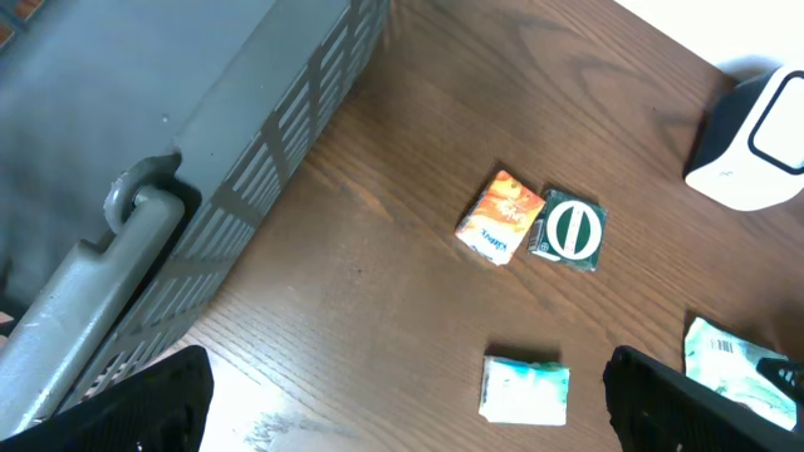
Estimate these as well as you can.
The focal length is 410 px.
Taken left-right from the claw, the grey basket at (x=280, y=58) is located 2.2 in to the left.
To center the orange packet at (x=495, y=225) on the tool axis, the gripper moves 3.2 in to the right and 3.5 in down.
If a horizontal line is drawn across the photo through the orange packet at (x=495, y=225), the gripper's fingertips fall below it.
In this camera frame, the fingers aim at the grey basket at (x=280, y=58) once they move up.
